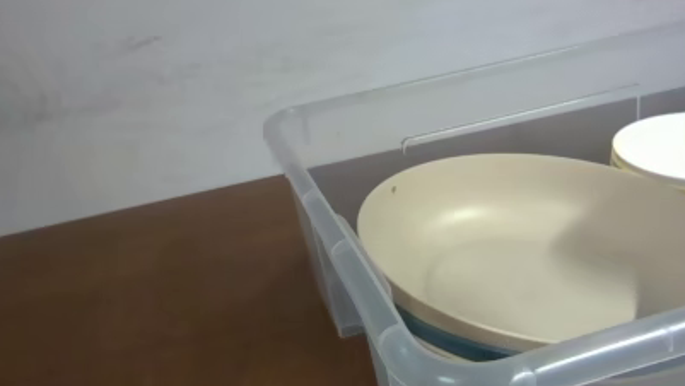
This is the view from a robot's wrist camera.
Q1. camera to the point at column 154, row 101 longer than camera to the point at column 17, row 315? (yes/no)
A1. Yes

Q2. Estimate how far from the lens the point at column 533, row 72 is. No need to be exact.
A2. 42 cm

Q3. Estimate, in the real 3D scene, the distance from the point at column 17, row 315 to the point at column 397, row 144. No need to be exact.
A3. 34 cm

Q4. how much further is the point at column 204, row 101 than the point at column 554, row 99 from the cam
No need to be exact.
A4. 15 cm

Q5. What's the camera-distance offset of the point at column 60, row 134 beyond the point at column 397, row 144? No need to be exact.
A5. 15 cm

